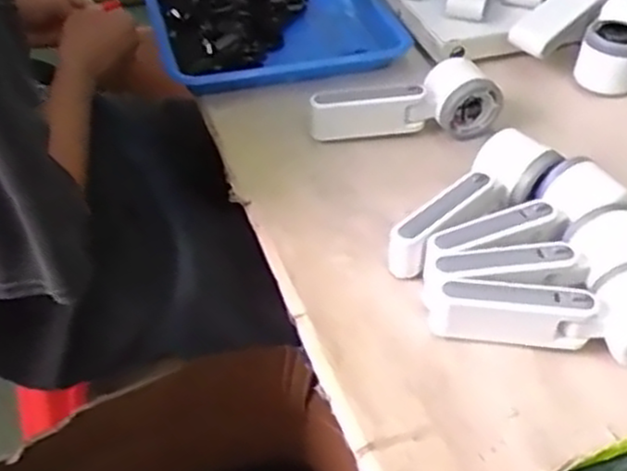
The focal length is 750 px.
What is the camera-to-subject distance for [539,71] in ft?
2.517

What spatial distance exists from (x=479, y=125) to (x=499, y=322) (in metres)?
0.248

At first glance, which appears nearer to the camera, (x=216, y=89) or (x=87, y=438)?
(x=216, y=89)

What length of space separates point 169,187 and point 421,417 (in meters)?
0.465

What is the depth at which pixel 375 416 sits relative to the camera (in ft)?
1.551

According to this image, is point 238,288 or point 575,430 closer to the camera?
point 575,430

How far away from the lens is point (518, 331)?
1.649ft

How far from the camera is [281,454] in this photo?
100.7 centimetres

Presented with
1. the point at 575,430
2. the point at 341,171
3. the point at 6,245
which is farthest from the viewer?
the point at 341,171

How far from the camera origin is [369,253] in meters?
0.579

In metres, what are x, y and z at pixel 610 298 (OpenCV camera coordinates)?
(0.196, 0.041, 0.501)

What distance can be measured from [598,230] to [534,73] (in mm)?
285

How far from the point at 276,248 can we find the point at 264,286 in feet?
1.010

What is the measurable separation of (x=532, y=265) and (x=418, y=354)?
10.0cm

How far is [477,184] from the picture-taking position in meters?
0.575

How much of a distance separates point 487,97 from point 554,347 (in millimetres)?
256

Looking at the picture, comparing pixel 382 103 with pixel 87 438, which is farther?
pixel 87 438

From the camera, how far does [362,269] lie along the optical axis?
566 millimetres

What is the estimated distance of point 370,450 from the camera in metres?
0.458

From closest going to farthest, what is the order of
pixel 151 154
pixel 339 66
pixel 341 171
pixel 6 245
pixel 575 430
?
pixel 575 430, pixel 6 245, pixel 341 171, pixel 339 66, pixel 151 154

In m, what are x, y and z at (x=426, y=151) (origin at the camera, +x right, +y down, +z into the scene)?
(0.101, -0.075, 0.673)

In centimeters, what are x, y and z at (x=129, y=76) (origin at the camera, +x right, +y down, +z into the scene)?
(-20.8, -17.9, 83.2)

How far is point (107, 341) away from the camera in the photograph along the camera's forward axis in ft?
2.675
